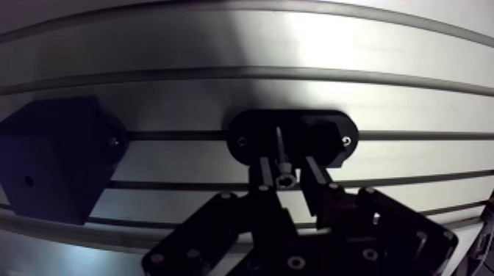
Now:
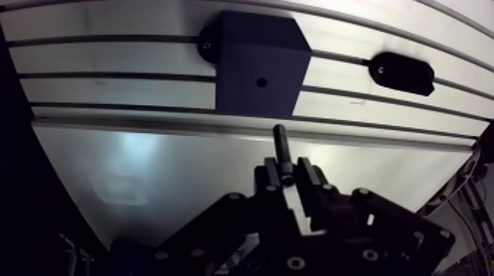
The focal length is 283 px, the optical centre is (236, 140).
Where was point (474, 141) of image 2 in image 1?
[483, 207]
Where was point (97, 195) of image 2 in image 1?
out of view
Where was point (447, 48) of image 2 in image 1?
[374, 76]
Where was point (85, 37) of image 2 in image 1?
out of view
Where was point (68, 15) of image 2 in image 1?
out of view
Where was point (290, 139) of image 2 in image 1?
hidden
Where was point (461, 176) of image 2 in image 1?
[473, 259]
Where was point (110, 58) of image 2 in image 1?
out of view
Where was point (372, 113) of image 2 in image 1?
hidden
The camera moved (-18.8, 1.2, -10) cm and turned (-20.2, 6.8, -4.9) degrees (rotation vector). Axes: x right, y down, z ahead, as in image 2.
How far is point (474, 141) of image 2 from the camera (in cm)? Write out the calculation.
Match in image 1: (483, 207)
Lens distortion: too large to triangulate
Depth by eye: about 41.9 cm
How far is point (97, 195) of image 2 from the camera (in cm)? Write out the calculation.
Match in image 1: out of view, so can't triangulate
Depth by eye: about 47.4 cm
